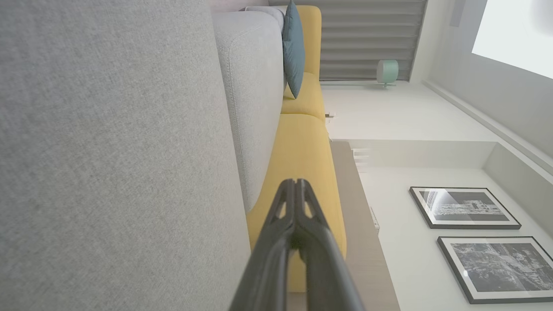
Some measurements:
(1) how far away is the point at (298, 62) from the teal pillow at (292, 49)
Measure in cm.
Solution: ~16.8 cm.
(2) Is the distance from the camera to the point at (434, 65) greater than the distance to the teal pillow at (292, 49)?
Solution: Yes.
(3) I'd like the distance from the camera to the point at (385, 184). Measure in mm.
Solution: ~1963 mm.
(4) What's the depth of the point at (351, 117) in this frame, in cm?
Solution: ~245.8 cm.
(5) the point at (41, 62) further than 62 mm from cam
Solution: Yes.
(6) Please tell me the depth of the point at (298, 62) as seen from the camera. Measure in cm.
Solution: ~176.3 cm.
